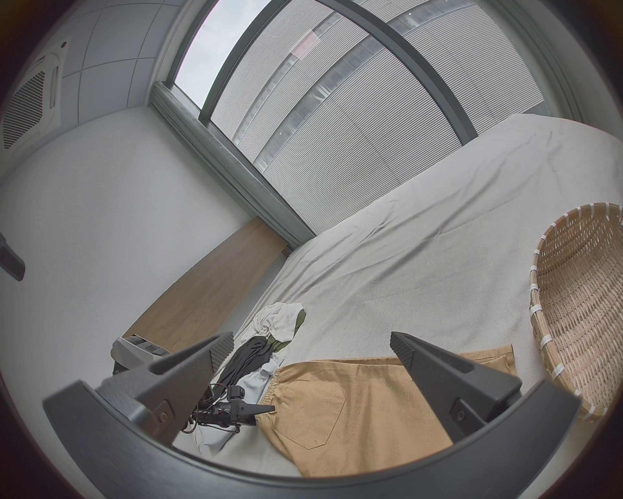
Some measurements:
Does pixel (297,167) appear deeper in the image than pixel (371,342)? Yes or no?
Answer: yes
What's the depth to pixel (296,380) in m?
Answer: ~0.315 metres
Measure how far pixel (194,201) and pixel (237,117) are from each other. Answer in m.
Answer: ~0.818 metres
